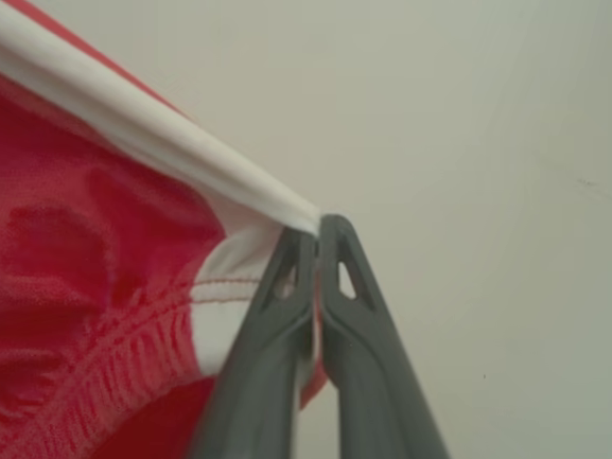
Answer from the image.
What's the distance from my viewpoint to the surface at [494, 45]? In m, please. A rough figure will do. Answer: 0.32 meters
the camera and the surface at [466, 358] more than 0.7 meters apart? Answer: No
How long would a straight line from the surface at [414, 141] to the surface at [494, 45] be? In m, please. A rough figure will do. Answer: 0.08 meters
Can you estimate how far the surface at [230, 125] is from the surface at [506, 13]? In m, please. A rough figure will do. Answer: 0.19 meters
